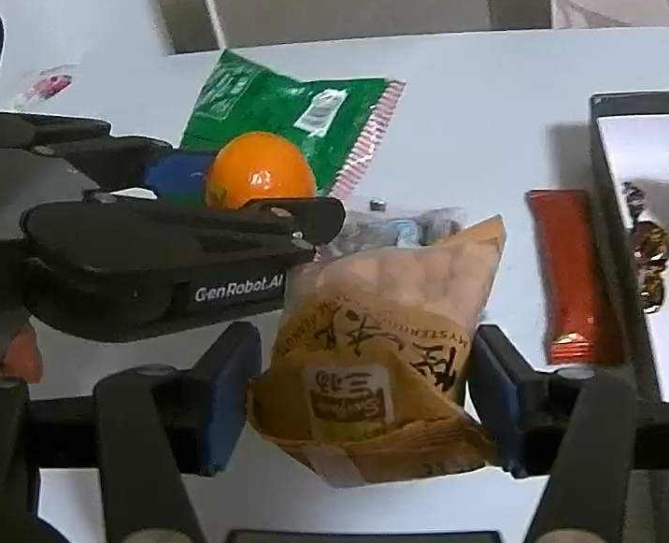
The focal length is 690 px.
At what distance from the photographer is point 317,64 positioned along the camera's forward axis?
53.7cm

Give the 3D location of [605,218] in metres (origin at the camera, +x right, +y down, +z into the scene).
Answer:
(0.138, -0.025, 0.338)

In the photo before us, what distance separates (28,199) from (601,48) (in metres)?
0.44

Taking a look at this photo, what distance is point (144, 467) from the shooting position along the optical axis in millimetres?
74

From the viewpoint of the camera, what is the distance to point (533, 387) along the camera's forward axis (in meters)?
0.10

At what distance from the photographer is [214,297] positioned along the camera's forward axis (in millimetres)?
182

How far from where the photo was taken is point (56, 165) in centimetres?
20.3

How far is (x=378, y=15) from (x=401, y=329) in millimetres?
547

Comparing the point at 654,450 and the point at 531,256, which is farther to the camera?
the point at 531,256

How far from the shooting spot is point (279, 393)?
0.13 m

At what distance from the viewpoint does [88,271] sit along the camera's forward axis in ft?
0.51

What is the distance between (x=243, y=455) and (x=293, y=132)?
163 millimetres

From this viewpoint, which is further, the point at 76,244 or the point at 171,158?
the point at 171,158

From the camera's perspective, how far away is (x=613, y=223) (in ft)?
1.03

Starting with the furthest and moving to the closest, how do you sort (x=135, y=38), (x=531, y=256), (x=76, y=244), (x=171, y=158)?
(x=135, y=38) > (x=531, y=256) > (x=171, y=158) > (x=76, y=244)

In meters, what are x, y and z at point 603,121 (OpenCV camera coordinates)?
(0.149, -0.080, 0.363)

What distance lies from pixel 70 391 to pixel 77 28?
0.58m

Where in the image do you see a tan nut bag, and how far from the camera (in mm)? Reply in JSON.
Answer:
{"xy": [387, 339], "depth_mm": 133}
